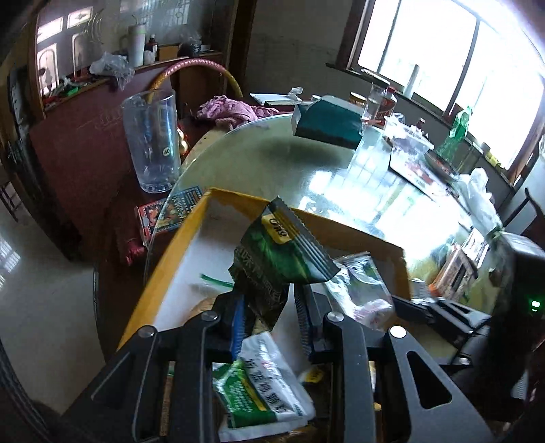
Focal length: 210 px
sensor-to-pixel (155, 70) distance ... 743mm
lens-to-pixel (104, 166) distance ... 750mm
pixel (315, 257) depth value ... 94mm
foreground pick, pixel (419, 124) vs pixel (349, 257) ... pixel (349, 257)
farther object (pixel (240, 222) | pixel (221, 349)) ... pixel (240, 222)
